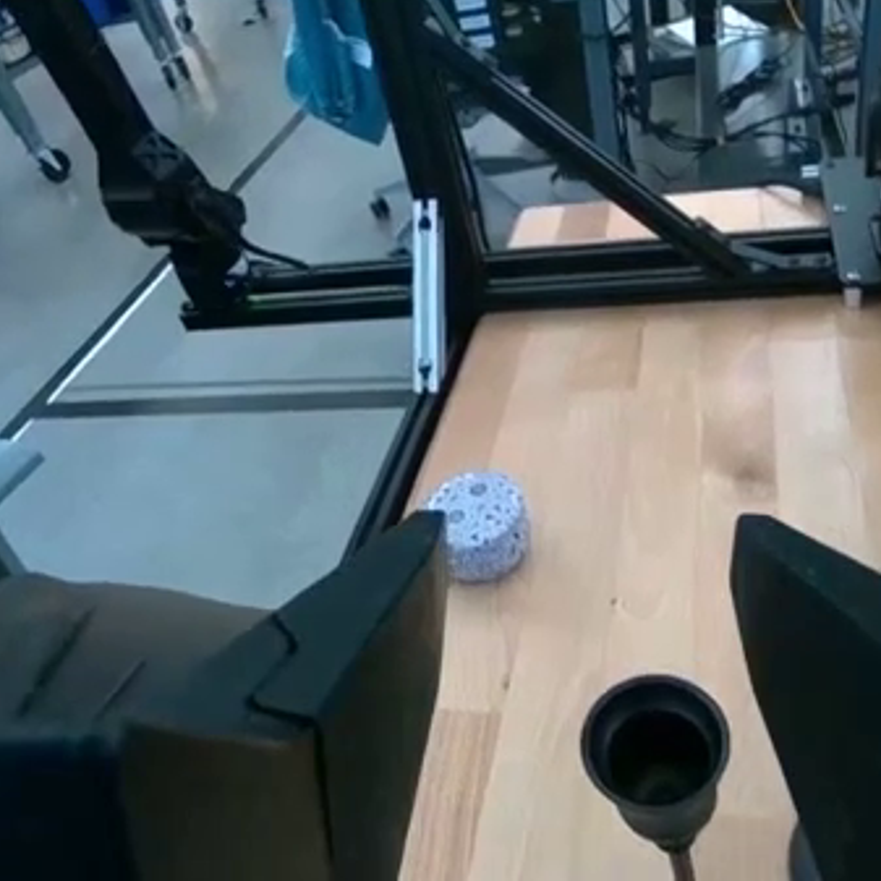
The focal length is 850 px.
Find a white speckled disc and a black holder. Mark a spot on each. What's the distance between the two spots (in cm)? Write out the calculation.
White speckled disc: at (479, 498), depth ≈ 49.1 cm
Black holder: at (654, 735), depth ≈ 19.4 cm
Difference in the image plane ≈ 5.8 cm
Depth difference = 49.1 − 19.4 = 29.7 cm
Straight-line distance = √(difference in the image plane² + depth difference²) = √(5.8² + 29.7²) = 30.3 cm
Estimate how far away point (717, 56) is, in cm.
293.7
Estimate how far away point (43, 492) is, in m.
1.94
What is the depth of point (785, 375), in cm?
59.0
